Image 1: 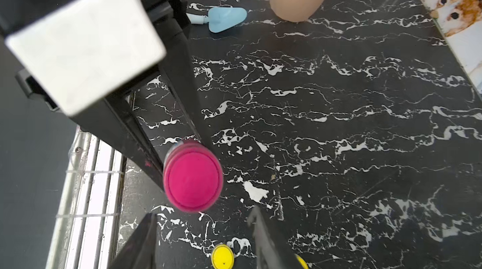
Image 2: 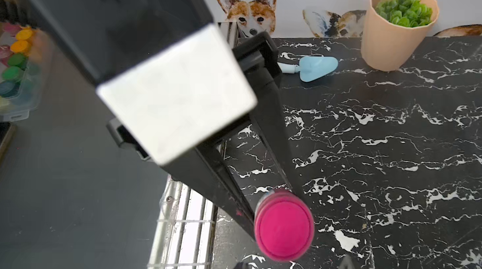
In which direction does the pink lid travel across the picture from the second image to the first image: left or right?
Left

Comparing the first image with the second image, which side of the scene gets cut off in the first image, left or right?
Left

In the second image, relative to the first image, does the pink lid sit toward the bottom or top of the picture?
Bottom

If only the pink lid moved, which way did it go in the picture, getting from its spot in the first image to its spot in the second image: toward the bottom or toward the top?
Toward the bottom

